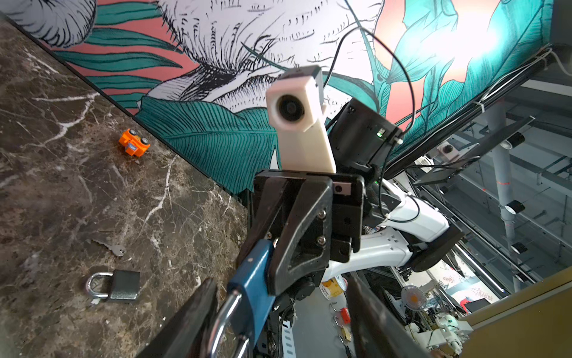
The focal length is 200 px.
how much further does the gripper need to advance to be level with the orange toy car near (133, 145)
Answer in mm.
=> about 282 millimetres
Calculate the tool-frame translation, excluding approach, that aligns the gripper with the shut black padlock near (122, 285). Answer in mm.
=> left 181 millimetres, then down 127 millimetres
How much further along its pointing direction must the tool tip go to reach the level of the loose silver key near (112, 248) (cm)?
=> about 13.1 centimetres
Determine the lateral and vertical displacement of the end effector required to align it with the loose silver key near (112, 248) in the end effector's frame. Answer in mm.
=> left 212 millimetres, then down 109 millimetres
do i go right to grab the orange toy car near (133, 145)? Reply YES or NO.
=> NO
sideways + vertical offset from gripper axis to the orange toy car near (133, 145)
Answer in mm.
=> left 257 millimetres, then down 33 millimetres
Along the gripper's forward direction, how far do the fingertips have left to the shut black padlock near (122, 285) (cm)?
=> about 9.5 centimetres
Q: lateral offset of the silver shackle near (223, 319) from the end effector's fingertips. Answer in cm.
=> left 2.3 centimetres
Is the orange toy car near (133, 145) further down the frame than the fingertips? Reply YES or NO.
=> NO
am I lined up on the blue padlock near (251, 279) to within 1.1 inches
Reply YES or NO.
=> YES
